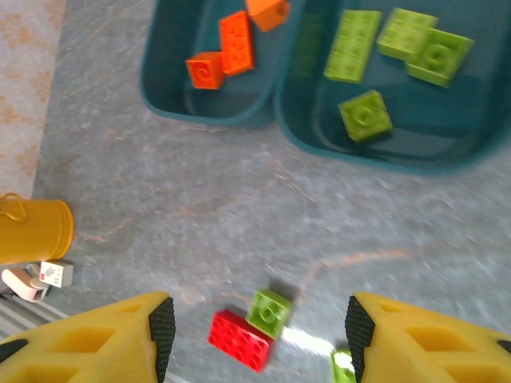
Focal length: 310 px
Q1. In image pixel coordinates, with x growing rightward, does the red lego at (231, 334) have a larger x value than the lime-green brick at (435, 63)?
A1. no

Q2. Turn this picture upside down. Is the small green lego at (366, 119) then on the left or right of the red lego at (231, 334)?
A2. left

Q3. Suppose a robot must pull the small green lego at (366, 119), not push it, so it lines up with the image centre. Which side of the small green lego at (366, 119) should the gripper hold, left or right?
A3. left

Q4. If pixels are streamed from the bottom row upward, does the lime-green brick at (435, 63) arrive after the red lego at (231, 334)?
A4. yes

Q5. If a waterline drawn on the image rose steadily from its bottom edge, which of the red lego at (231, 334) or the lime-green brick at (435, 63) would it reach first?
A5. the red lego

